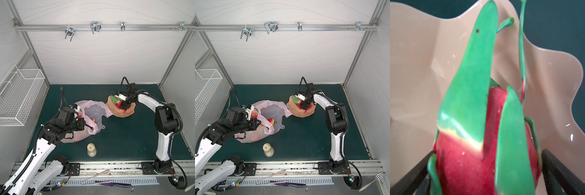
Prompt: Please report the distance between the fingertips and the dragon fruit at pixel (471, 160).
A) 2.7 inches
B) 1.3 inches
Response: B) 1.3 inches

